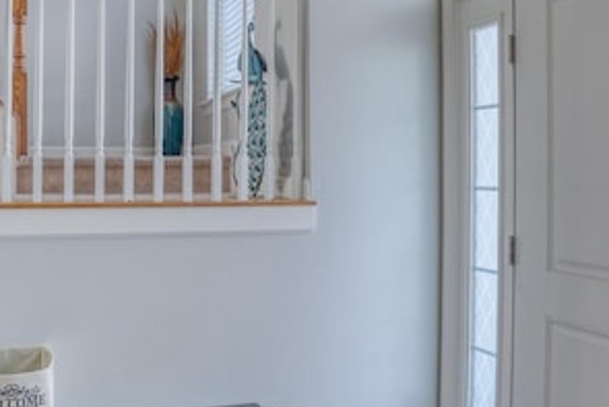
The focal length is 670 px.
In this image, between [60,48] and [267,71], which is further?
[60,48]

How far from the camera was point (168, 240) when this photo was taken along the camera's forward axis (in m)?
2.50

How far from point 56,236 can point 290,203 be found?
89 cm

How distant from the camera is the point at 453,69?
2.85m

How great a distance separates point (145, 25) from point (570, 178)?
2972 millimetres

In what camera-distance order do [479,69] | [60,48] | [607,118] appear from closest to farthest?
[607,118]
[479,69]
[60,48]

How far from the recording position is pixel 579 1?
228 cm

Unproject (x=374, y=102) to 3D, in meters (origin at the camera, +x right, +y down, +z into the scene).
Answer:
(0.28, -0.42, 2.78)

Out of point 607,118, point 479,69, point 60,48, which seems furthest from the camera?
point 60,48

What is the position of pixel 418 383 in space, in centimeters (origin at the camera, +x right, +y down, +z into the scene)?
(46, 75, 291)

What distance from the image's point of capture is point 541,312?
2.47 metres

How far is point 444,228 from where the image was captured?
290cm

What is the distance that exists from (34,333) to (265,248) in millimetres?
918

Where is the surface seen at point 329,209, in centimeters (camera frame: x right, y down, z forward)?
(9, 2, 273)

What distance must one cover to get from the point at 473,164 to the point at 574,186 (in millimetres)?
535

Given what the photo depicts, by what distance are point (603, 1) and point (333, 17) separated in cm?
97

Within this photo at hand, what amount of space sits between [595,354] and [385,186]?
38.2 inches

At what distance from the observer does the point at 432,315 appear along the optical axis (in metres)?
2.93

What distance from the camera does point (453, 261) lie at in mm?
2868

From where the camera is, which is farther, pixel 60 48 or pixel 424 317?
pixel 60 48

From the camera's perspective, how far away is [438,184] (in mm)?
2911

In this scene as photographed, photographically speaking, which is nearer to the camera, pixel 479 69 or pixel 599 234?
pixel 599 234

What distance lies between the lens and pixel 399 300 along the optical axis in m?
2.87
